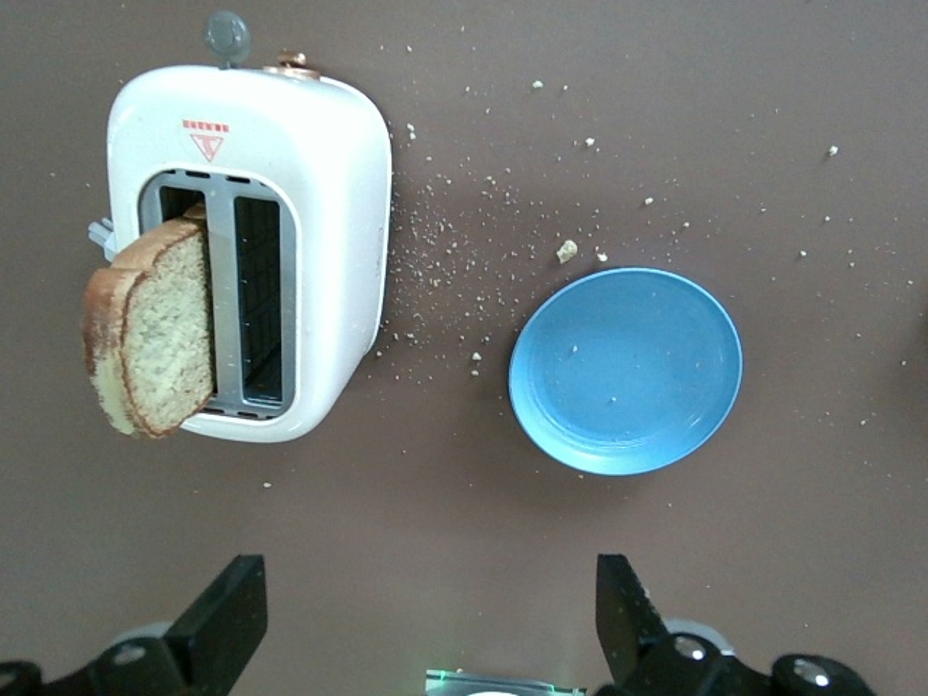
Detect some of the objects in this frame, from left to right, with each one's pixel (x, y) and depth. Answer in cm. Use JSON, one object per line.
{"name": "bread slice", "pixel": [147, 324], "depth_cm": 27.9}
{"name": "white toaster", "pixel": [289, 164], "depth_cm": 29.1}
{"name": "bread crumb", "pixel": [569, 248], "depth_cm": 46.3}
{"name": "blue plate", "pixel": [621, 371], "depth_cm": 50.0}

